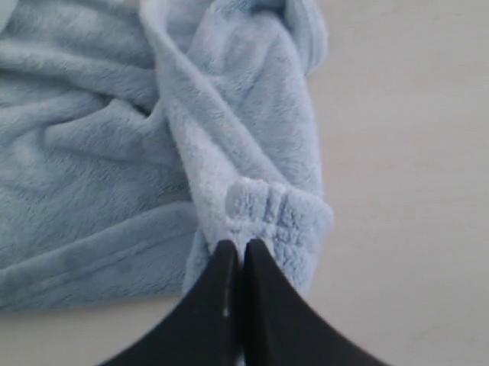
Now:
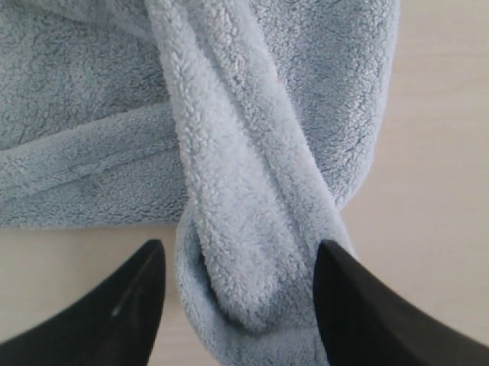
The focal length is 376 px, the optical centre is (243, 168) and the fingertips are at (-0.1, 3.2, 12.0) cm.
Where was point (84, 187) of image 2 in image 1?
[121, 267]
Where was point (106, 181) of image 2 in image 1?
[137, 261]
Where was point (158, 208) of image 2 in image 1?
[177, 277]
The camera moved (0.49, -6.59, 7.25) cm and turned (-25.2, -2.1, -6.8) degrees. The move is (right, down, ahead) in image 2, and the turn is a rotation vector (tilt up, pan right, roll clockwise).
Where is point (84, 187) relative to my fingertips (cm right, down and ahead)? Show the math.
In image 1: (121, 267)
Lens distortion: small
Without the rotation = (121, 267) rotated by (25.2, 2.1, 6.8) degrees = (136, 85)
Parallax in y = 85 − 187 = -102 px
Pixels from centre = 85 − 168 = -83 px
Depth = (focal length × move down − pixels from centre × move ahead) / parallax = (376 × (-6.59) − (-83) × 7.25) / (-102) = (-2477.84 − (-601.75)) / (-102) = -1876.09 / (-102) = 18.4 cm
Right of the camera = (x − centre x) × depth / focal length = (84 − 243) × 18.4 / 376 = -7.8 cm
Down from the camera = (y − centre y) × depth / focal length = (187 − 168) × 18.4 / 376 = 0.9 cm
Offset = (right, down, depth) − fingertips = (-7.8, 0.9, 18.4) − (-0.1, 3.2, 12.0) = (-7.7, -2.3, 6.4) cm
Would closing now pinch that exact spot? no
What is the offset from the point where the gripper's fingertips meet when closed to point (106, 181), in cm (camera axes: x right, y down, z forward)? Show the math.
In image 1: (137, 261)
Lens distortion: small
Without the rotation = (137, 261) rotated by (25.2, 2.1, 6.8) degrees = (152, 81)
Parallax in y = 81 − 181 = -100 px
Pixels from centre = 81 − 168 = -87 px
Depth = (focal length × move down − pixels from centre × move ahead) / parallax = (376 × (-6.59) − (-87) × 7.25) / (-100) = (-2477.84 − (-630.75)) / (-100) = -1847.09 / (-100) = 18.5 cm
Right of the camera = (x − centre x) × depth / focal length = (106 − 243) × 18.5 / 376 = -6.7 cm
Down from the camera = (y − centre y) × depth / focal length = (181 − 168) × 18.5 / 376 = 0.6 cm
Offset = (right, down, depth) − fingertips = (-6.7, 0.6, 18.5) − (-0.1, 3.2, 12.0) = (-6.6, -2.6, 6.5) cm
Would closing now pinch that exact spot? no
